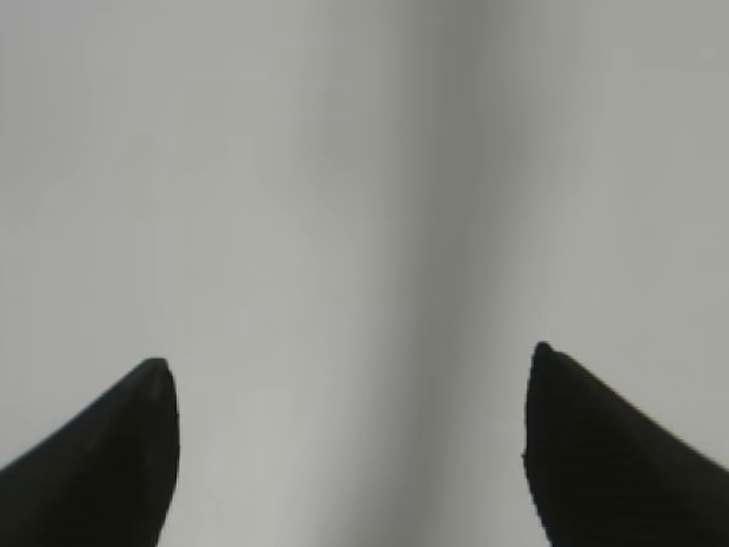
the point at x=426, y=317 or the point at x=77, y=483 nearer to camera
The point at x=77, y=483
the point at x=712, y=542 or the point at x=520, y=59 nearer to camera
The point at x=712, y=542
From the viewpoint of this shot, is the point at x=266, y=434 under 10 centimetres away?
No
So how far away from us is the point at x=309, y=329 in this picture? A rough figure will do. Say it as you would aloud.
Thirty-five centimetres
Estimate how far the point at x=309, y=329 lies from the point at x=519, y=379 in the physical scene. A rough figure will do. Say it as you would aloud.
Eleven centimetres
